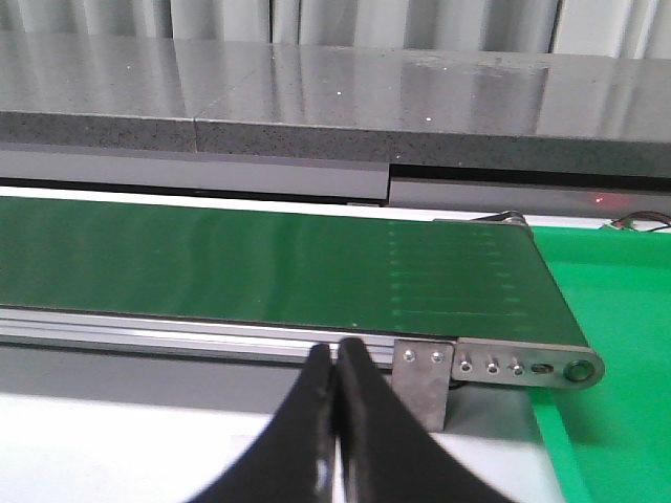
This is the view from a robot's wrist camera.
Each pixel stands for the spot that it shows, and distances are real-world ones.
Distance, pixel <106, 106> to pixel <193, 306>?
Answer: 37.6 centimetres
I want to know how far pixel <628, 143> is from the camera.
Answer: 51.9 centimetres
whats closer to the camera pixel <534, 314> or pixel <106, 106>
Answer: pixel <534, 314>
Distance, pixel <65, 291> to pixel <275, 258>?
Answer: 13.3 centimetres
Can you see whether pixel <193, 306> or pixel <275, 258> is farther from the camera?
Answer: pixel <275, 258>
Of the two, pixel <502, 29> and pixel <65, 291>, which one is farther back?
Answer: pixel <502, 29>
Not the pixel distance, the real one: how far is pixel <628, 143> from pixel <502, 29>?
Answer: 54.5 centimetres
